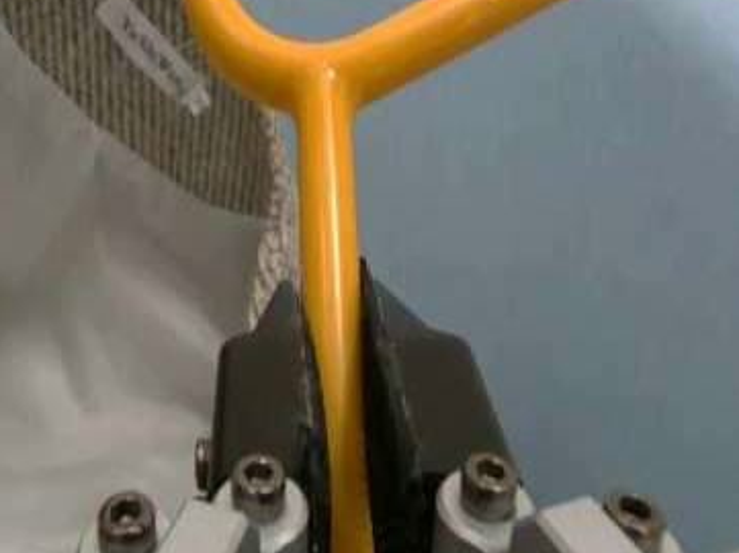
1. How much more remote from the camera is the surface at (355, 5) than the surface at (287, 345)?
20.5 inches
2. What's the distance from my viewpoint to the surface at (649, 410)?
21.8 inches
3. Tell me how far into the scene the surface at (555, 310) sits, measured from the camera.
22.8 inches
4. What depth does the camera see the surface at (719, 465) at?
21.2 inches
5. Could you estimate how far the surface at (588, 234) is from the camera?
22.4 inches
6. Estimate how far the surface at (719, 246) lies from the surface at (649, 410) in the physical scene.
4.1 inches
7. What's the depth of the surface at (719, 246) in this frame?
21.0 inches
